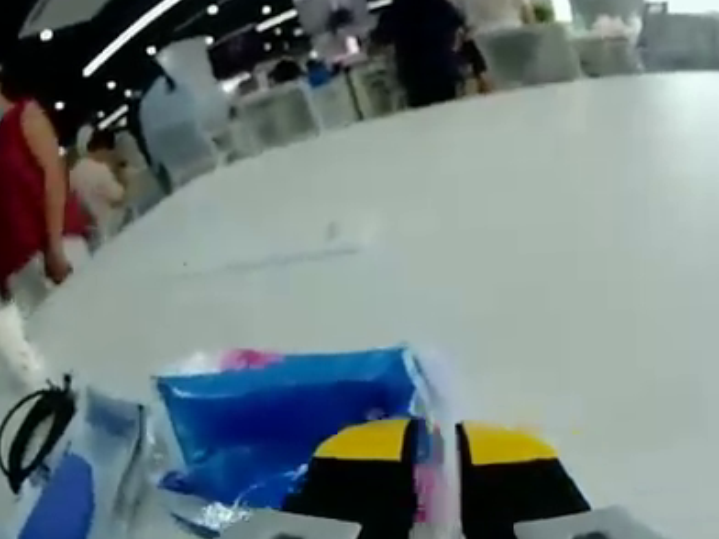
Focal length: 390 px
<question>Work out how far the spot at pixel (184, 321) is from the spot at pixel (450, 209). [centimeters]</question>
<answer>Best guess: 24.8 centimeters.</answer>
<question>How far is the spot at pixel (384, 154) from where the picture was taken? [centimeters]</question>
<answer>Somewhere near 54.4 centimeters.</answer>
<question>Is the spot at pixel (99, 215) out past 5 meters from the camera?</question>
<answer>no</answer>
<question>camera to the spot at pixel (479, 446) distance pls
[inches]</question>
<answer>About 3.3 inches.</answer>
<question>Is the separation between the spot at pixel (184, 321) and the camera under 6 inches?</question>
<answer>no</answer>
